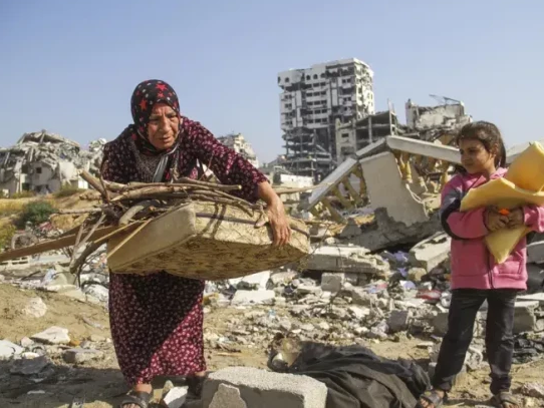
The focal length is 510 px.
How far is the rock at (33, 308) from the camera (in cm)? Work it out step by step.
Edges: (22, 310), (47, 309)
Actual size ≈ 28.4 cm
Size in pixels = √((47 − 22)² + (310 − 309)²) = 25 px
Depth = focal length × actual size ÷ size in pixels = 510 × 28.4 ÷ 25 = 579.4 cm
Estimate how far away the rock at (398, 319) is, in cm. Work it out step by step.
Edges: (397, 309), (397, 332)
Actual size ≈ 24.2 cm
Size in pixels = 332 − 309 = 23 px
Depth = focal length × actual size ÷ size in pixels = 510 × 24.2 ÷ 23 = 536.6 cm
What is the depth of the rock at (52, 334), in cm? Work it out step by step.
Edges: (30, 337), (70, 337)
Actual size ≈ 38.3 cm
Size in pixels = 70 − 30 = 40 px
Depth = focal length × actual size ÷ size in pixels = 510 × 38.3 ÷ 40 = 488.3 cm
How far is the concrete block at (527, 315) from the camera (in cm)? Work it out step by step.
Edges: (525, 300), (525, 332)
Actual size ≈ 29.0 cm
Size in pixels = 332 − 300 = 32 px
Depth = focal length × actual size ÷ size in pixels = 510 × 29.0 ÷ 32 = 462.2 cm
